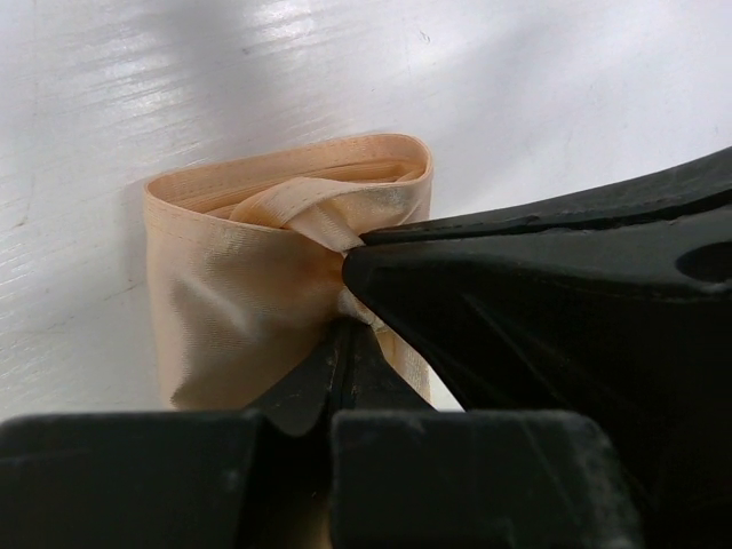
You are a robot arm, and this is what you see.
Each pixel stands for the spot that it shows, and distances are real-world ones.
point-to-point distance the spot at pixel column 70, row 212–the spot at pixel column 486, row 127	0.141 metres
point-to-point distance the spot at pixel column 641, row 264–the spot at pixel column 546, row 117	0.150 metres
point-to-point distance the spot at pixel column 80, row 172–the spot at pixel column 71, row 97	0.016 metres
the spot at pixel column 641, row 264 vs the spot at pixel column 80, row 172 farther	the spot at pixel column 80, row 172
depth to the spot at pixel column 486, row 127	0.172 metres
further back: the spot at pixel column 546, row 117 or the spot at pixel column 71, row 97	the spot at pixel column 546, row 117
